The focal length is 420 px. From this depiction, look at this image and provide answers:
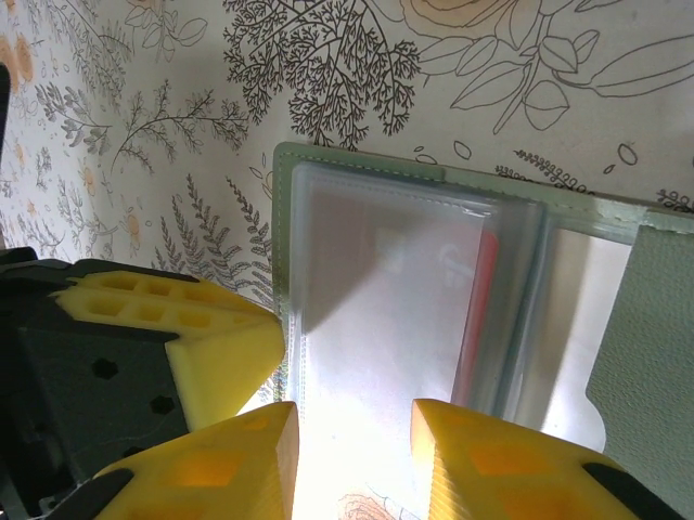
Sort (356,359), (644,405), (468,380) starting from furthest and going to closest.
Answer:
(356,359) → (468,380) → (644,405)

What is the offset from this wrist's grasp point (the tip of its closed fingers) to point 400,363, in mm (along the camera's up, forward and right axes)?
(7, 24, 13)

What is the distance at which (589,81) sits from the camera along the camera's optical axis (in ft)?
0.271

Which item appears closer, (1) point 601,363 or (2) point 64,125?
(1) point 601,363

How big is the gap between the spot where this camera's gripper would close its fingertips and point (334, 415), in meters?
0.062

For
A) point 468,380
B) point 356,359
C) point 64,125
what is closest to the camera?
point 468,380

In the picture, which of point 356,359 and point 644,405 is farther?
point 356,359

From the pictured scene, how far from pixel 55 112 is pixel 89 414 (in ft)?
0.799

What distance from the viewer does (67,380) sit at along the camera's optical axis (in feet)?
0.338

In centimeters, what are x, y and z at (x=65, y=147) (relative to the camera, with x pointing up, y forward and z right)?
(7.3, 27.3, -18.6)

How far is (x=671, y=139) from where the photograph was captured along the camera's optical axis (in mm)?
77

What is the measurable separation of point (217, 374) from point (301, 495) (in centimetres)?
10.5

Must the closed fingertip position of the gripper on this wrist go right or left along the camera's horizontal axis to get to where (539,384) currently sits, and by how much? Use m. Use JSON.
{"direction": "right", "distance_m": 0.042}

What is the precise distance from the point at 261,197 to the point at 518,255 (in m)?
0.097

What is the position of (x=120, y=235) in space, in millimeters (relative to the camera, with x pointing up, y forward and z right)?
(14, 249, -136)

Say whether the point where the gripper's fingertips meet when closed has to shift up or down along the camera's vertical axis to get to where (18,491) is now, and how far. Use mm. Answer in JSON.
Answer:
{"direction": "down", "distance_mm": 27}

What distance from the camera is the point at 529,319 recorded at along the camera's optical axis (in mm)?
94

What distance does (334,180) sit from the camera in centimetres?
11.5

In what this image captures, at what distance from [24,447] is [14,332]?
0.128 ft

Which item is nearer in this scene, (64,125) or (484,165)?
(484,165)

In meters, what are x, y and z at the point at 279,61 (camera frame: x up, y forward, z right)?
(0.063, 0.134, -0.023)

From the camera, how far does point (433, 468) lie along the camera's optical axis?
72 millimetres

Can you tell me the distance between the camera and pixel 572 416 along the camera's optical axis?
0.094 meters

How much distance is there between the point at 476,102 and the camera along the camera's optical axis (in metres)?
0.098

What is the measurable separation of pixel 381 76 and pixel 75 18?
0.202 meters

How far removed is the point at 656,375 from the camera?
0.081 meters

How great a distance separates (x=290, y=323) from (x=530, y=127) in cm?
9.8
